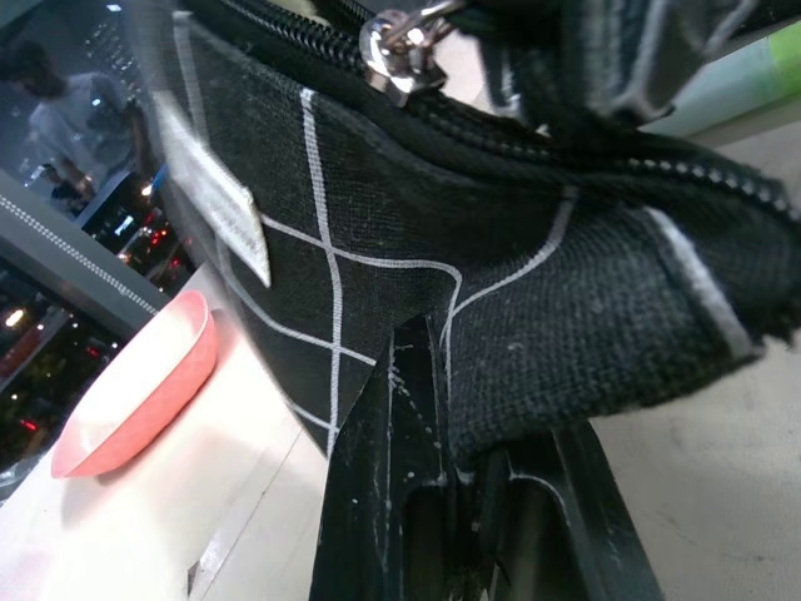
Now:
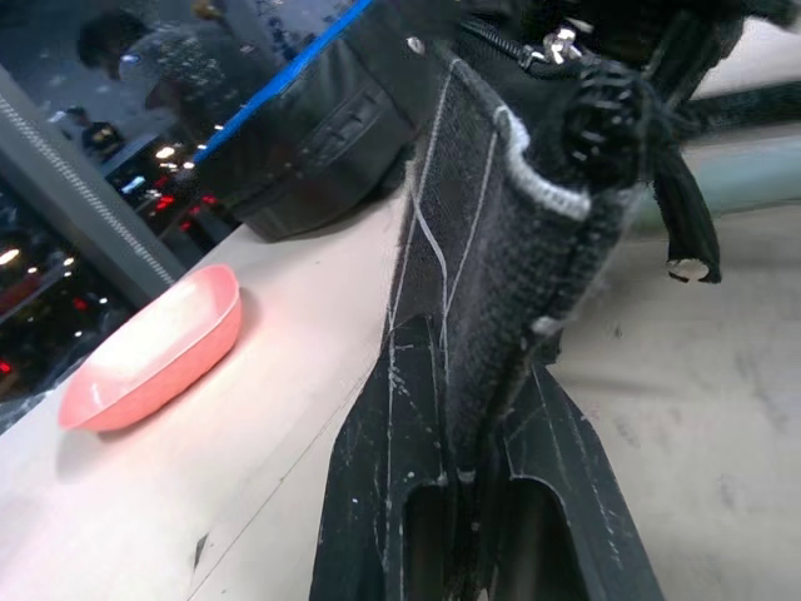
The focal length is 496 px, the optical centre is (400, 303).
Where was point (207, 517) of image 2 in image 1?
[196, 545]
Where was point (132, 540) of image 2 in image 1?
[130, 578]
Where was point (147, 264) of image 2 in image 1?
[136, 305]
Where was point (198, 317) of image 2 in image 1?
[179, 345]
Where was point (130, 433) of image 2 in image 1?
[126, 472]
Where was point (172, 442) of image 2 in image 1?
[163, 474]
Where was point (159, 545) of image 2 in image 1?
[154, 579]
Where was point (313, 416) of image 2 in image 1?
[288, 425]
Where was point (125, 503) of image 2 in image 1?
[123, 543]
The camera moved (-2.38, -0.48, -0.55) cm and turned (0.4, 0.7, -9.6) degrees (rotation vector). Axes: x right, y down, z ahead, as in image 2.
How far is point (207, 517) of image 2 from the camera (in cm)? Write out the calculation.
Same point in image 1: (196, 545)
Lens distortion: small
Corrected for the turn = (196, 545) rotated by (-0.4, -0.7, 9.6) degrees = (150, 512)
Disparity in x = 150 − 207 = -57 px
Pixels from centre = 150 − 400 = -250 px
Depth = (focal length × move right − pixels from centre × move ahead) / disparity = (496 × (-2.38) − (-250) × (-0.55)) / (-57) = (-1180.48 − 137.5) / (-57) = -1317.98 / (-57) = 23.1 cm
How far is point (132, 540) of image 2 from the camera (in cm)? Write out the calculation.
Same point in image 1: (130, 578)
Lens distortion: small
Corrected for the turn = (130, 578) rotated by (-0.4, -0.7, 9.6) degrees = (78, 535)
Disparity in x = 78 − 132 = -54 px
Pixels from centre = 78 − 400 = -322 px
Depth = (focal length × move right − pixels from centre × move ahead) / disparity = (496 × (-2.38) − (-322) × (-0.55)) / (-54) = (-1180.48 − 177.1) / (-54) = -1357.58 / (-54) = 25.1 cm
